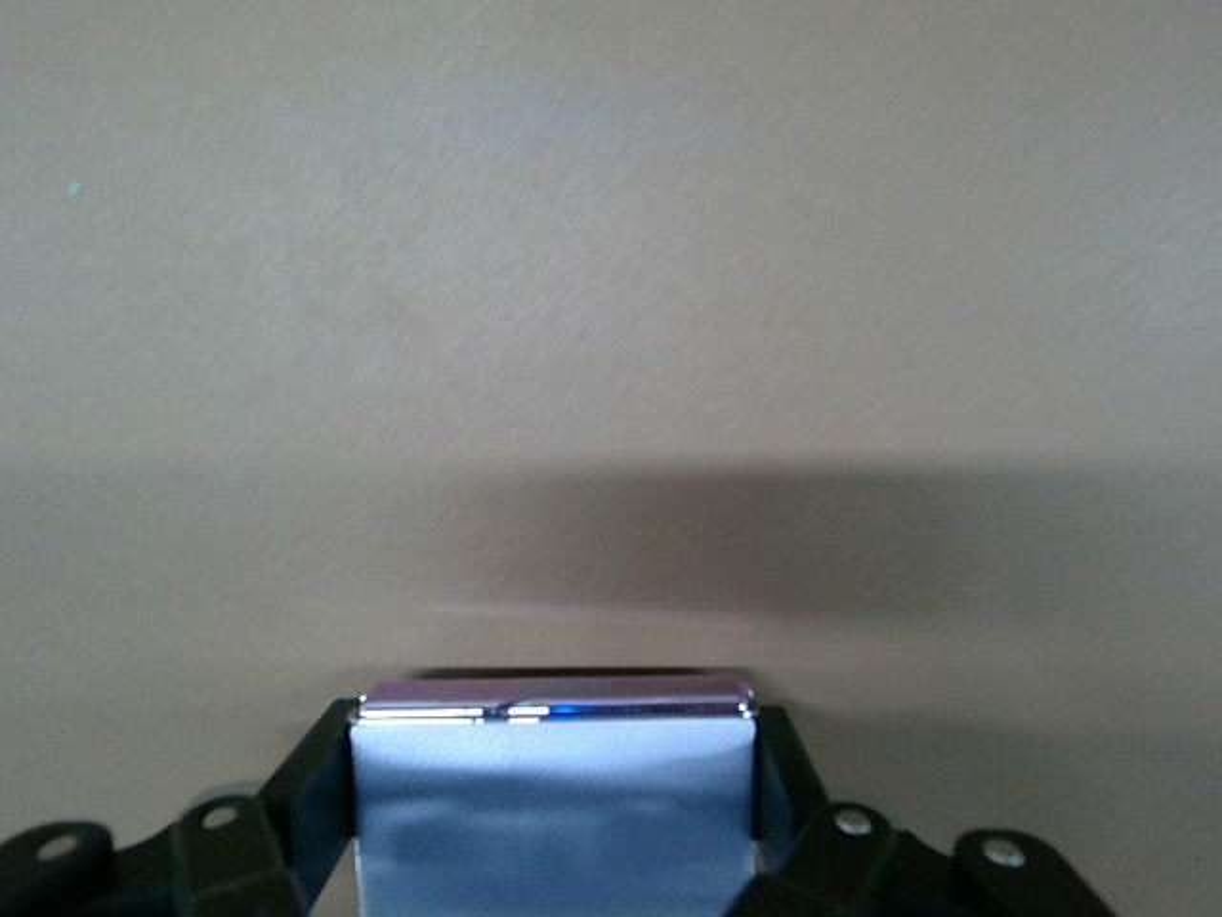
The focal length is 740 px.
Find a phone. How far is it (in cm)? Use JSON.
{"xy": [566, 793], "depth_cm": 13.4}
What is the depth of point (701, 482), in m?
0.150
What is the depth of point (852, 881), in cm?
9.5
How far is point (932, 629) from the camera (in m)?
0.150
